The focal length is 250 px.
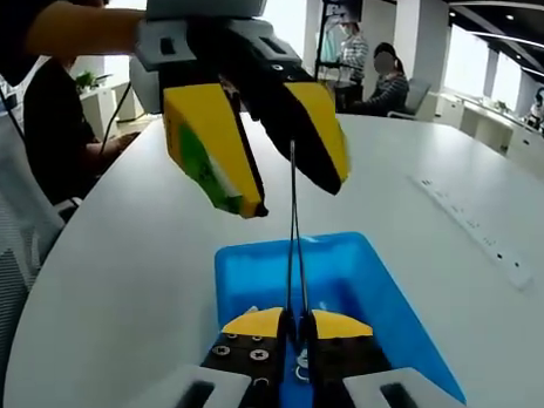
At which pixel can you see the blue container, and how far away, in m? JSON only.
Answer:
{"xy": [392, 312], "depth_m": 0.149}

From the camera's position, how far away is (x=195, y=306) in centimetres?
19.5

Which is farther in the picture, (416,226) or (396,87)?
(396,87)

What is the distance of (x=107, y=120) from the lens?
2.732 m

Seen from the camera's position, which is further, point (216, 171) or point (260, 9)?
point (260, 9)

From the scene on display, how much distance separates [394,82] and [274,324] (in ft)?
7.152

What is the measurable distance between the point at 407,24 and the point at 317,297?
15.191 ft

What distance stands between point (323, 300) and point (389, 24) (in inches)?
199.74

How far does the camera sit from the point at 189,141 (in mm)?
78

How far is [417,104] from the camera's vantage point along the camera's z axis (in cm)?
174.4

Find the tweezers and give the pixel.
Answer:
[294, 242]

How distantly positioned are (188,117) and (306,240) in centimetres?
14.3

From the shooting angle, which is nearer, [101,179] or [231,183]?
[231,183]

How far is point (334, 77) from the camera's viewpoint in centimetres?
197.5

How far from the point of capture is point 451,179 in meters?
0.403

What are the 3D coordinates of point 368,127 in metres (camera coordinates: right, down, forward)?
(0.282, -0.228, 0.667)

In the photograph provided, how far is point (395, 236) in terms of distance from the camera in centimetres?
27.2

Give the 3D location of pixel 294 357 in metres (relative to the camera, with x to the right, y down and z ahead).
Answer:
(0.014, 0.112, 0.157)

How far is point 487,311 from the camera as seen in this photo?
16.3 cm
